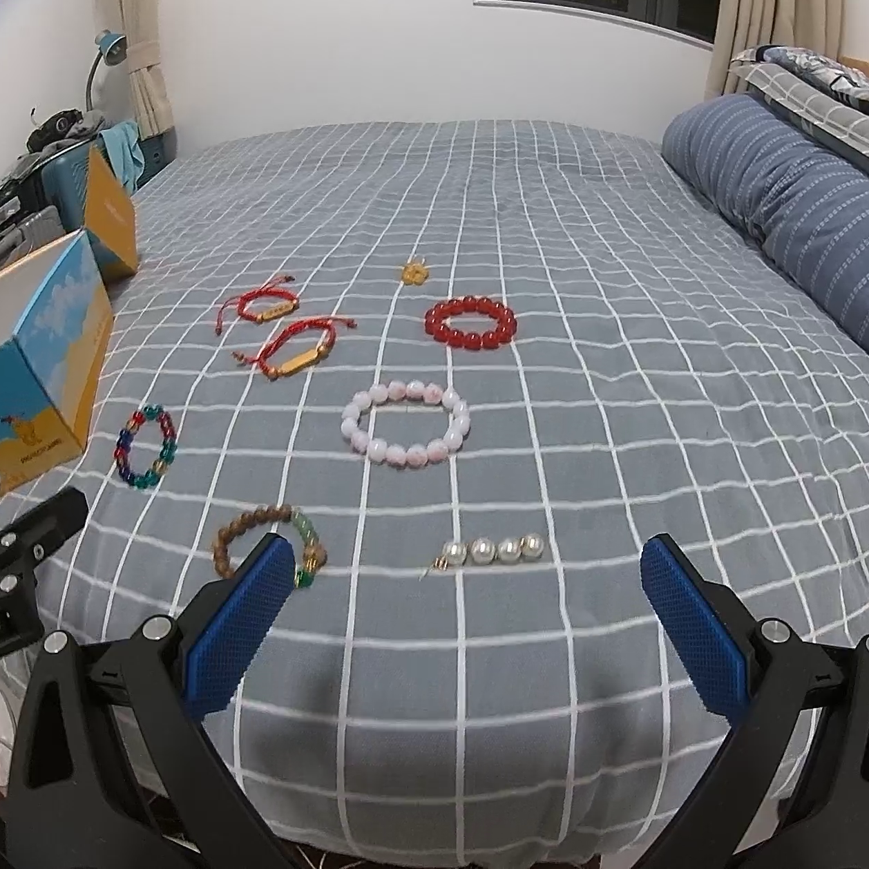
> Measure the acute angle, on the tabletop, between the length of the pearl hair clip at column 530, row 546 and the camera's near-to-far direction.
roughly 87°
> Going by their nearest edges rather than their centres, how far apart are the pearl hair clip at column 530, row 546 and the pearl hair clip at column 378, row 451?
roughly 5.4 centimeters
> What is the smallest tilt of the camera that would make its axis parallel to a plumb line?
roughly 43°
